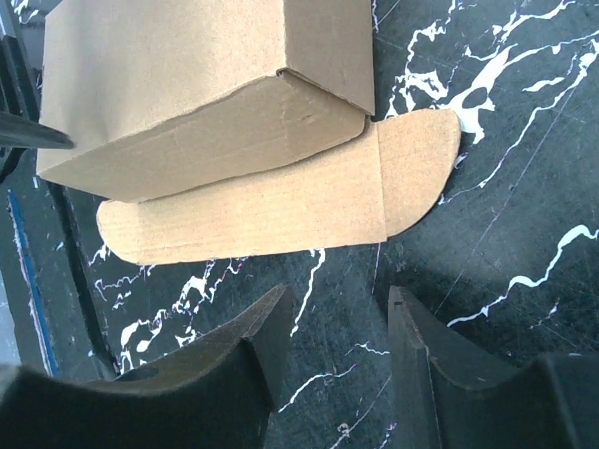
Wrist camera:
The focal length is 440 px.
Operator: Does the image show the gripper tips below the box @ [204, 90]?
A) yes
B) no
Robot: A
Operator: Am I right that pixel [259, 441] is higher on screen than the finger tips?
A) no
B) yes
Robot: A
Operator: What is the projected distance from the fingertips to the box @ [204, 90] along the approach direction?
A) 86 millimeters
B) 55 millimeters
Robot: B
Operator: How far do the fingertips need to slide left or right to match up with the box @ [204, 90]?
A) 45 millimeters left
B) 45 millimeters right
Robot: A
